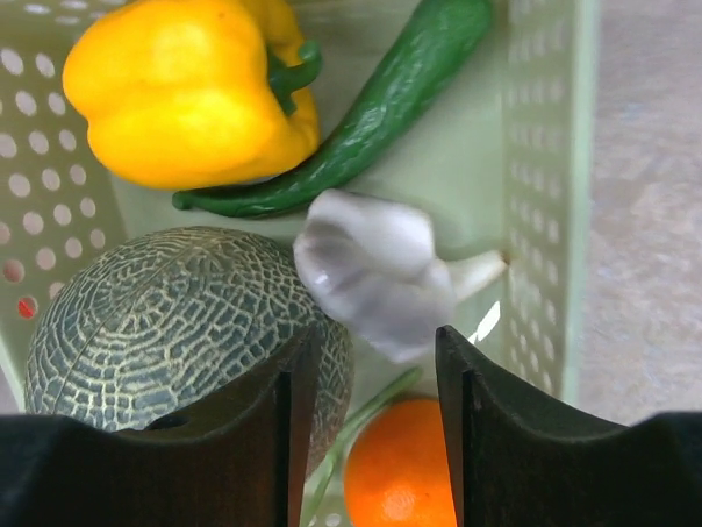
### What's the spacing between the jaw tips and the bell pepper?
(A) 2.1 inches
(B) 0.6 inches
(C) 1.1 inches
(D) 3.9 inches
D

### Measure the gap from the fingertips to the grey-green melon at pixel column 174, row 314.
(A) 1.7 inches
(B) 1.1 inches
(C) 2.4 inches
C

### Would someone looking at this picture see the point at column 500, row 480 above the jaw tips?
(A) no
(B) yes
A

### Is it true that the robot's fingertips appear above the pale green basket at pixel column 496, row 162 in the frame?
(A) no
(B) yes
A

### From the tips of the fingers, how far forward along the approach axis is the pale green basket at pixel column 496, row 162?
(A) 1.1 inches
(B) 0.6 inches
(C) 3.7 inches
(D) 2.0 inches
C

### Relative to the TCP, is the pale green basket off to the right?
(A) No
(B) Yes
B

